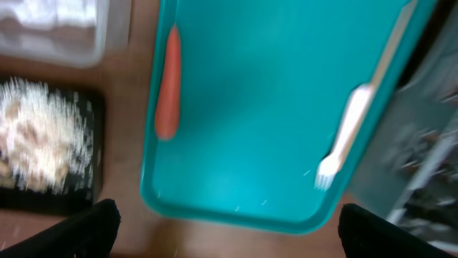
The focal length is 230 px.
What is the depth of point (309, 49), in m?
0.293
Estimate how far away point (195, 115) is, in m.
0.318
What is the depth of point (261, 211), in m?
0.382
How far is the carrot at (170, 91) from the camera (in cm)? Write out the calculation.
True size ≈ 13.6 cm
Endpoints: (164, 140), (178, 30)
Size in the image = √((178 − 164)² + (140 − 30)²) = 111 px
Depth = focal length × true size / size in the image = 230 × 13.6 / 111 = 28.2 cm
